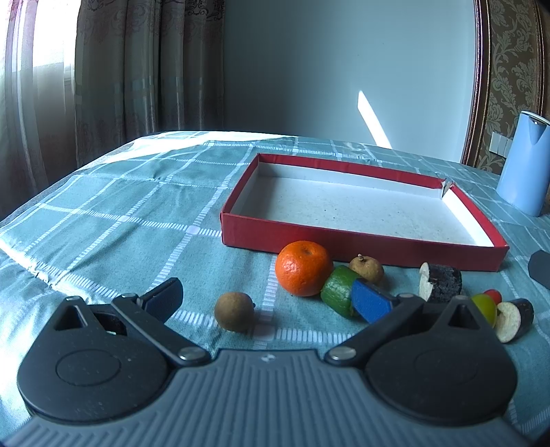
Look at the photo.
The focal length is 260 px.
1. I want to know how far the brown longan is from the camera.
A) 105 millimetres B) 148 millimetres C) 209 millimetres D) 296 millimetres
B
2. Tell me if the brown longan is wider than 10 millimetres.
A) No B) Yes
B
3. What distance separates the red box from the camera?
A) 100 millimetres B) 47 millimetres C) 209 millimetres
C
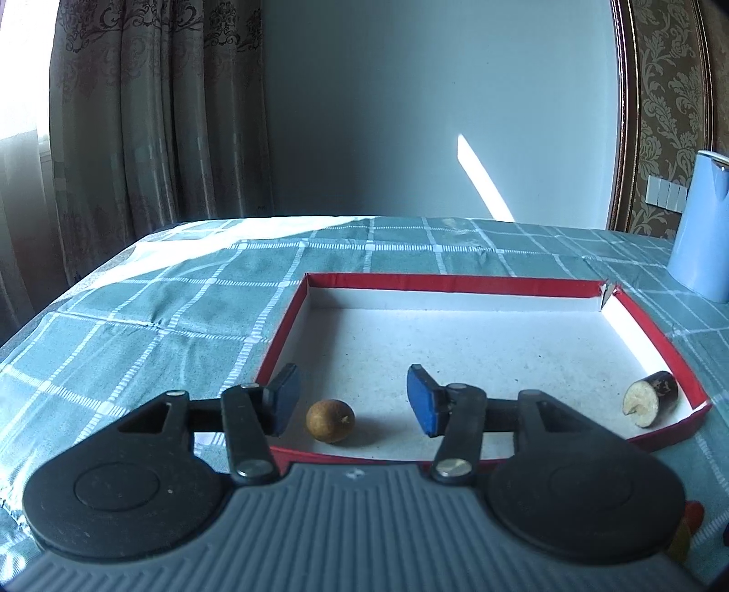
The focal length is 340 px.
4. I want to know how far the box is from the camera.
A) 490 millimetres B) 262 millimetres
B
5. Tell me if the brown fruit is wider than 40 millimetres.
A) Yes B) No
B
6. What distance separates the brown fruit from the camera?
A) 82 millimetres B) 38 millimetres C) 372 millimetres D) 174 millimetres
D
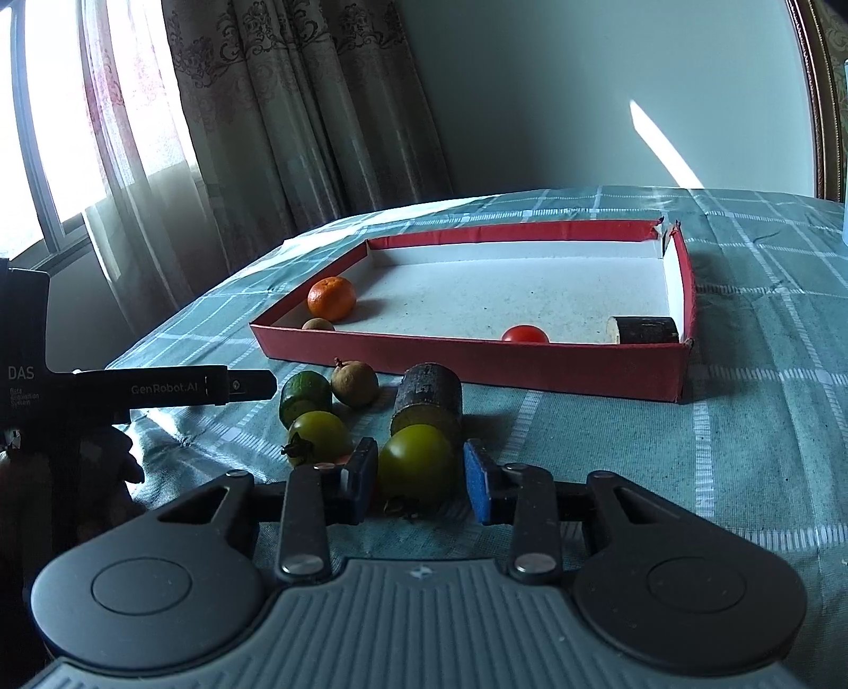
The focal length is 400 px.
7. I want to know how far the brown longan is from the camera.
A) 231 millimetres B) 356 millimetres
A
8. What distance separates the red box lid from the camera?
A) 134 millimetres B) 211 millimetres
B
